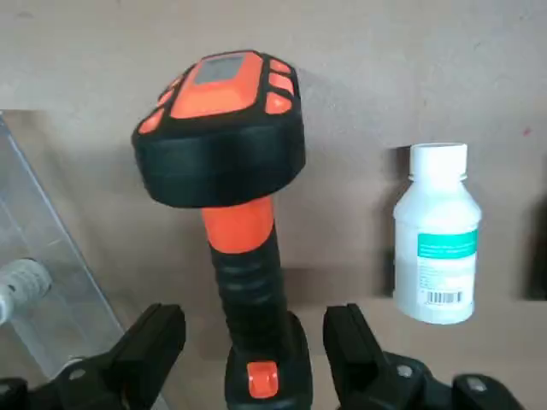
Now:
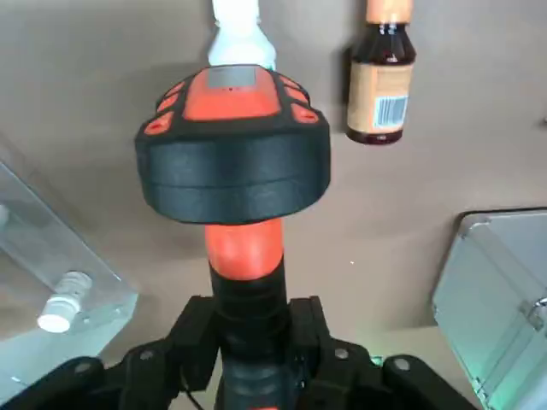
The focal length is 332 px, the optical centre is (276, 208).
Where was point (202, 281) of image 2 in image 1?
out of view
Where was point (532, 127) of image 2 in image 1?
out of view
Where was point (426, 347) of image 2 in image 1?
out of view
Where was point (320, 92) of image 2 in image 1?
[506, 252]
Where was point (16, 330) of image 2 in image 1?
out of view
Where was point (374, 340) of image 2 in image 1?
out of view
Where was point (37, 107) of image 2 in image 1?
[174, 258]
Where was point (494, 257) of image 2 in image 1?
out of view
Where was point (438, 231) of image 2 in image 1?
out of view
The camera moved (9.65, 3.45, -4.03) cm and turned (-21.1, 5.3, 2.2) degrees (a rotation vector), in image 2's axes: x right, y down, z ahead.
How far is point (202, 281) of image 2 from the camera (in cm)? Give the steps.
Same point in image 1: out of view, so can't triangulate
Depth ≈ 38.2 cm
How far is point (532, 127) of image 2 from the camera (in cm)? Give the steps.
Same point in image 1: out of view, so can't triangulate
Depth ≈ 30.0 cm
